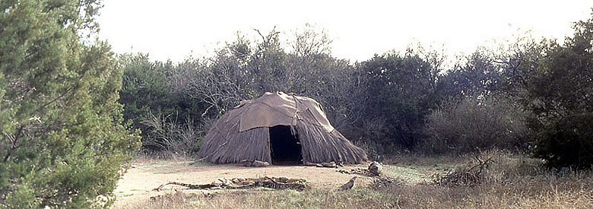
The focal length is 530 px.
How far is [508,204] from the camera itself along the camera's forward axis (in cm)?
673

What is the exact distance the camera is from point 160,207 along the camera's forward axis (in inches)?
282

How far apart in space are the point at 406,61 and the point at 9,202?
18.9m

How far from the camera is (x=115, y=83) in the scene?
6152 mm

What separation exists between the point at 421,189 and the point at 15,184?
18.9 feet

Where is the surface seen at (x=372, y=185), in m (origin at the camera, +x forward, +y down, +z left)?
(9.55, 1.45, -1.36)

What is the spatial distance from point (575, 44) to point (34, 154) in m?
9.85

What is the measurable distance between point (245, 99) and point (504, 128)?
31.4 feet

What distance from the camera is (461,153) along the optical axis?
17.7 metres

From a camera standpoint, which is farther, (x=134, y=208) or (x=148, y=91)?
(x=148, y=91)

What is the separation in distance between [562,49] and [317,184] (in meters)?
5.65

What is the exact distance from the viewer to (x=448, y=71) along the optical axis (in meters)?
23.0

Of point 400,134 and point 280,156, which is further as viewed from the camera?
point 400,134

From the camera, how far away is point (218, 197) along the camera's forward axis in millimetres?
8258

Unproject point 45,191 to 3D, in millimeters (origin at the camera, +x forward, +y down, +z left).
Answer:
(5379, 885, 2545)

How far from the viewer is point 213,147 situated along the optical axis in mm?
14711

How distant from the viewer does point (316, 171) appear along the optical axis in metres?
12.1

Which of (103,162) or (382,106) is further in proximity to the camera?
(382,106)

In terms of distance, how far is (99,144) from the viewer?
5.98m

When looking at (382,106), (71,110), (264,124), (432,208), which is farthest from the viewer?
(382,106)

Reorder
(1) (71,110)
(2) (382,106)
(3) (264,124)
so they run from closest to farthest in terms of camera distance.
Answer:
(1) (71,110) < (3) (264,124) < (2) (382,106)

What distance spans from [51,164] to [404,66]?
18.2 metres

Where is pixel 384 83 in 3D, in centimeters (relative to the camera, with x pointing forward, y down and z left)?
(2222, -89, -367)
